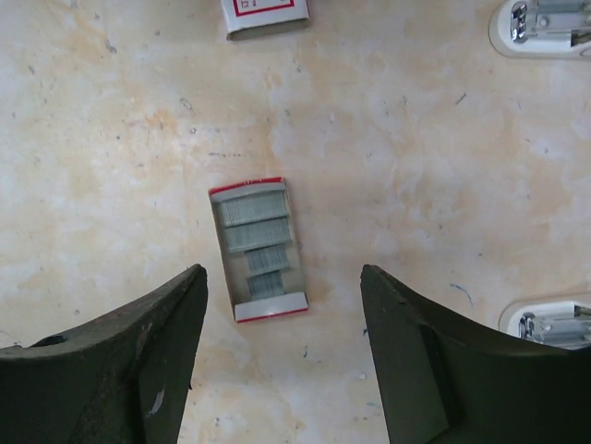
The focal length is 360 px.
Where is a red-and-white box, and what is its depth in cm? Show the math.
Pixel: (251, 18)
Edge pixels: (225, 20), (308, 20)
Size in the image = 308 - 225 = 83 px
Actual size ~ 4.0 cm
Depth = focal length * actual size / size in the image = 360 * 4.0 / 83 = 17.3 cm
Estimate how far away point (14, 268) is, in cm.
17.6
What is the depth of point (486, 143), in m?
0.190
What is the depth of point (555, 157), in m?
0.195
